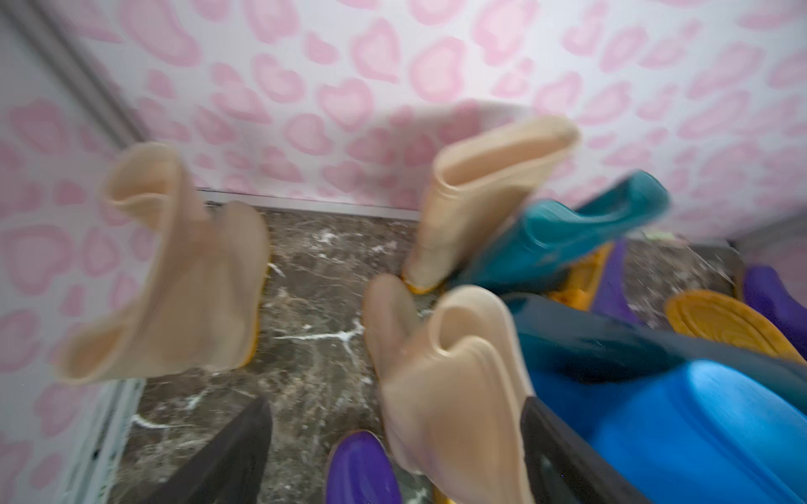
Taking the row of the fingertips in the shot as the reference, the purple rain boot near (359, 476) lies below it.
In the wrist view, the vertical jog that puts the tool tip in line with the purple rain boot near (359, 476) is 271 millimetres down.
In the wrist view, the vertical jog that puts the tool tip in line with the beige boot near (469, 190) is 25 millimetres up.
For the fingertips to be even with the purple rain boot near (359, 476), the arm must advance 115 millimetres.
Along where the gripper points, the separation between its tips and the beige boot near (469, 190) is 167 millimetres.
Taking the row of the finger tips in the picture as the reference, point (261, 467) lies below it.
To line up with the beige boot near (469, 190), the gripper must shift right.
